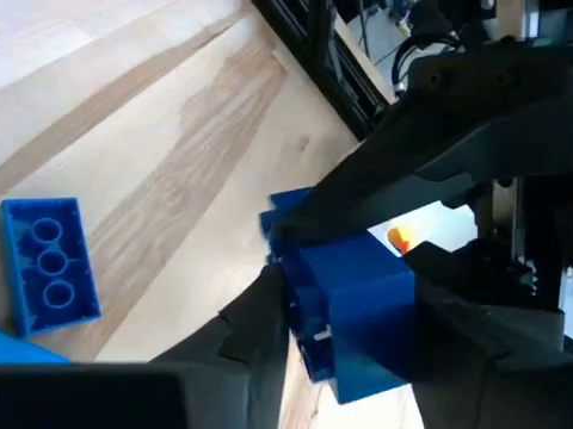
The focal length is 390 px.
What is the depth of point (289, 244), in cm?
9.3
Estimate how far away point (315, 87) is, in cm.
45.7
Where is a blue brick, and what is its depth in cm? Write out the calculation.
Location: (49, 273)
Edges: (37, 199), (59, 328)
Size in the image = √((59 - 37)² + (328 - 199)²) = 131 px
Real size ≈ 6.2 cm
Depth = focal length · real size / size in the image = 390 · 6.2 / 131 = 18.5 cm
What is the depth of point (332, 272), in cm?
8.2
